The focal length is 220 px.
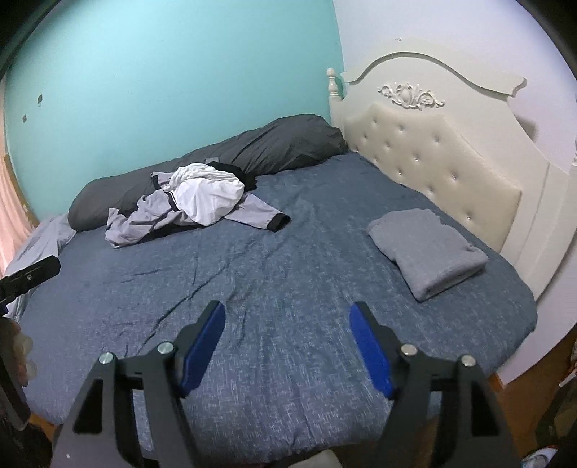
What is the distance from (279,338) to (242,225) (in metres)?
0.457

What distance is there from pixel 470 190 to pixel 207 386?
814 mm

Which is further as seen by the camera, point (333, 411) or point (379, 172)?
point (379, 172)

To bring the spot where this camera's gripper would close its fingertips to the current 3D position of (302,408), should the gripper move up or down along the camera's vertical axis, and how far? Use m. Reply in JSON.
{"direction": "down", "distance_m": 0.215}

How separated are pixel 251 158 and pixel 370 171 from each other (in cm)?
56.4

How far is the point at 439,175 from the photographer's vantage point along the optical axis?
0.581m

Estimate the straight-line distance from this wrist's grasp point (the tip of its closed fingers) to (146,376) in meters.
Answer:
0.089

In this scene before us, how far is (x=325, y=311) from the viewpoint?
442mm

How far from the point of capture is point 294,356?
36.9 cm

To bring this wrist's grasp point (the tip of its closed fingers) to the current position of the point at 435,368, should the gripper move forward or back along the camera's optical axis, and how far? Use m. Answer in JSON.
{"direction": "back", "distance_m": 0.071}

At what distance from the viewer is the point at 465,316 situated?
325mm

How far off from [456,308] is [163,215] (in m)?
0.935

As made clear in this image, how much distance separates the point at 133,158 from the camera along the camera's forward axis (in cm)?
104.5

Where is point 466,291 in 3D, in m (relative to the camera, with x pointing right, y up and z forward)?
(0.390, -0.092, 0.363)

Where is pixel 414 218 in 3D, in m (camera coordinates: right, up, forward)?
(0.349, 0.086, 0.541)

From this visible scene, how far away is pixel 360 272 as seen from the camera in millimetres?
503

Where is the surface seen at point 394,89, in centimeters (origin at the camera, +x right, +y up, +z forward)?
(40.4, 61.0, 60.7)

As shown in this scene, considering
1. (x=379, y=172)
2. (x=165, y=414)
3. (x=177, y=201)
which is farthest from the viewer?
(x=379, y=172)

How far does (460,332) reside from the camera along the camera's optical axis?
1.009ft

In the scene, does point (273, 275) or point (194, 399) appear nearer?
point (194, 399)

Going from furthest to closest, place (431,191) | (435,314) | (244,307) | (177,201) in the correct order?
(177,201)
(431,191)
(244,307)
(435,314)

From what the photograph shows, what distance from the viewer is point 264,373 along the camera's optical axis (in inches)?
13.76

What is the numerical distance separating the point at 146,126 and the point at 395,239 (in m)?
1.387

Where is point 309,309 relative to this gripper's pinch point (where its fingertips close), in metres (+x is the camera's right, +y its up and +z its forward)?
(0.044, -0.090, 0.324)

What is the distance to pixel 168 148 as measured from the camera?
3.555 ft

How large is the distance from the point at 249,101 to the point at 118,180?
88.8 centimetres

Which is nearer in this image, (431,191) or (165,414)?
(165,414)
